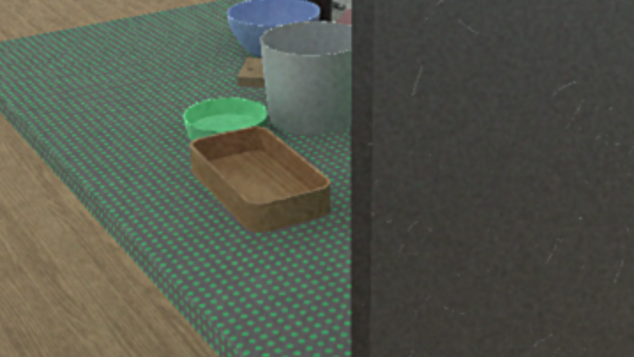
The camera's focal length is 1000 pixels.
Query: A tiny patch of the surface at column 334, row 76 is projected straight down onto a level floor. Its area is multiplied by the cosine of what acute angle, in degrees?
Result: 86°.
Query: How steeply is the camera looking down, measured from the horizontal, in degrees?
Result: 27°.
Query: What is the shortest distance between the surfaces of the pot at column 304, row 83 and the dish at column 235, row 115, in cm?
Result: 0.8 centimeters.
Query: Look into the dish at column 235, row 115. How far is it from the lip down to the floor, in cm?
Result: 1.9 centimeters.
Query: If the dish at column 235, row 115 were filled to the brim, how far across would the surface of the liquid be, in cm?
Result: 9.4 centimeters.
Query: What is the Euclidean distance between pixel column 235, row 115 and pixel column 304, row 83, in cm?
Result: 11.4 centimeters.
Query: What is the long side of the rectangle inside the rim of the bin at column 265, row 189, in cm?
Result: 16.3 centimeters.
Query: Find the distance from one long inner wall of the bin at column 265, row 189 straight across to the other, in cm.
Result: 8.5 centimeters.
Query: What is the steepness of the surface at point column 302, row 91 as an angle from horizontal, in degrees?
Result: 85°.
